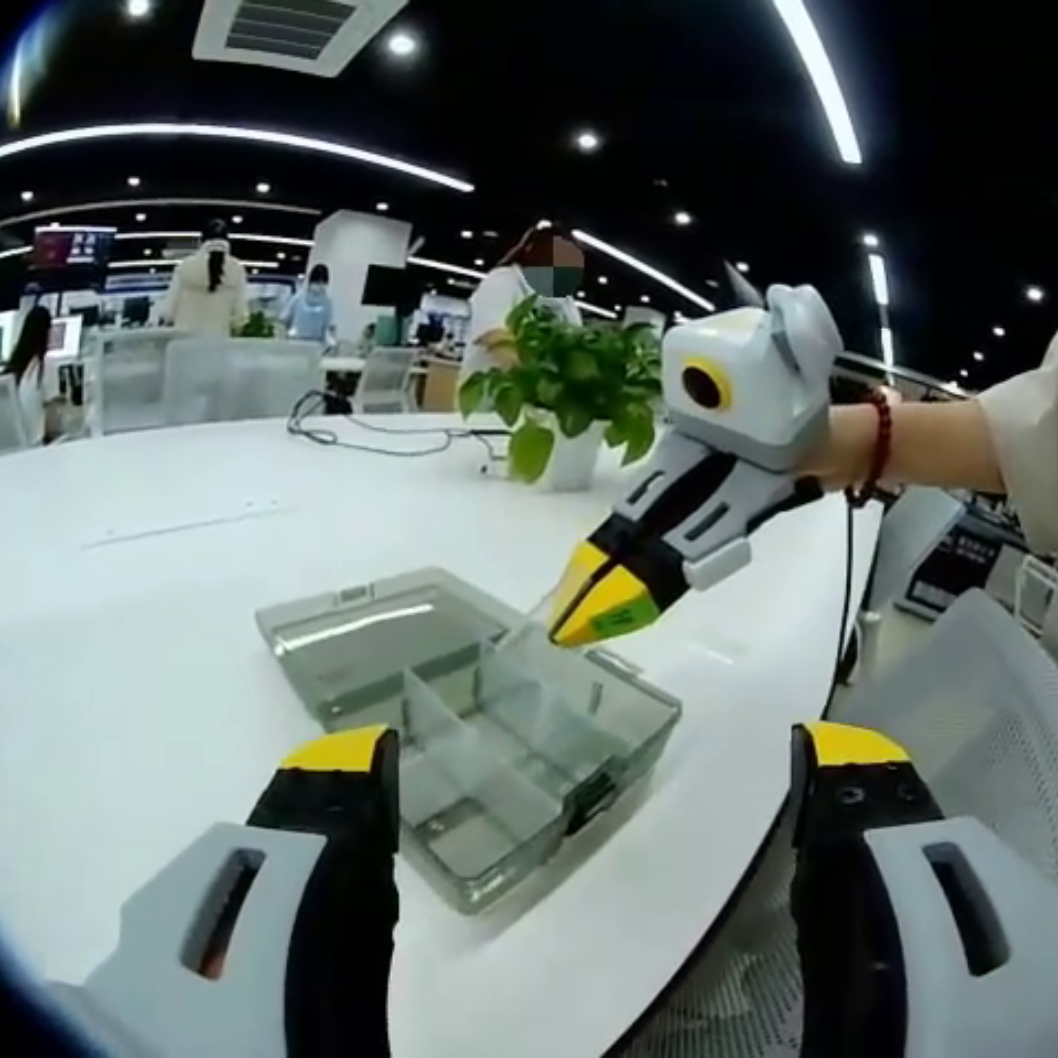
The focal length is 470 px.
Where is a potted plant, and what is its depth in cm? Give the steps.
Position in the image: (569, 389)
Edge pixels: (478, 375), (652, 420)
Size in pixels = sqrt((652 - 478)^2 + (420 - 375)^2) = 180 px
Real size: about 28.8 cm
Distance from the camera = focal length * real size / size in pixels = 470 * 28.8 / 180 = 75.2 cm
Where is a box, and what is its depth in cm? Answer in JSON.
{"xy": [638, 708], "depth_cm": 25.7}
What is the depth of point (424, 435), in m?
0.992
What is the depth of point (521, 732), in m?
0.262
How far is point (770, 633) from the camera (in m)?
0.442
